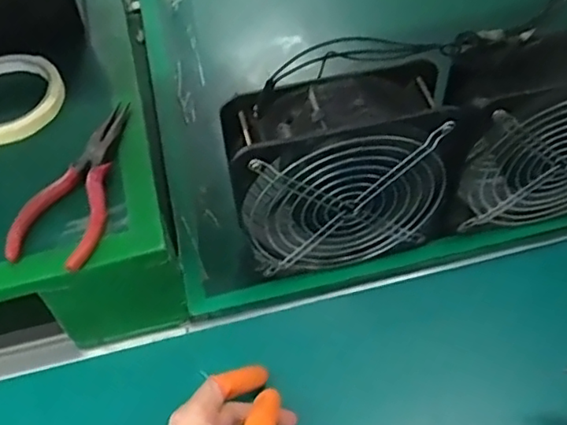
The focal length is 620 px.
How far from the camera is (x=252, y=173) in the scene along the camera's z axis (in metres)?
0.382

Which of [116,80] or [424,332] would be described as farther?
[116,80]

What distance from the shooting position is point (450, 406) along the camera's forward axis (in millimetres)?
438

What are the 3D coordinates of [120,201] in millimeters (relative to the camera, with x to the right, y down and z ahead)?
(-113, -7, 427)

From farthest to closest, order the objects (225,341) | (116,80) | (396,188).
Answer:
(116,80) > (225,341) > (396,188)

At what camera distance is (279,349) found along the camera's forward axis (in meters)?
0.461

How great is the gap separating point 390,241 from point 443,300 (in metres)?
0.068

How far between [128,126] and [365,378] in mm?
261

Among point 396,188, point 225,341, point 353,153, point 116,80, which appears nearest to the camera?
point 353,153

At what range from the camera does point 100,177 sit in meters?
0.429

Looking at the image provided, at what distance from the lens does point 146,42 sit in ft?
2.255

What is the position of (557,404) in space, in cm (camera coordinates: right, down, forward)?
(19.0, 13.4, 42.9)

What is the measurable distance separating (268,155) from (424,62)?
0.404 ft

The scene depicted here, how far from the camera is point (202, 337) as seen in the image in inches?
18.36

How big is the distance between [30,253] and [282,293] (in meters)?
0.185

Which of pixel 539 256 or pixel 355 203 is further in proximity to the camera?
pixel 539 256

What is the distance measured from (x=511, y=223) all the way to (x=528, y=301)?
0.208 feet

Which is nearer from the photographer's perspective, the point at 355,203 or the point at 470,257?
the point at 355,203

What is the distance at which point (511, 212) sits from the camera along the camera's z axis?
47.3 centimetres

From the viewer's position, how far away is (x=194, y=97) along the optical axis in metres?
0.617

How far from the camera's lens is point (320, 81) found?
0.394 meters

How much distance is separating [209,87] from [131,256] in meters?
0.266

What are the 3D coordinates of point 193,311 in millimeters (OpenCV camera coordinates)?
(-70, 77, 478)
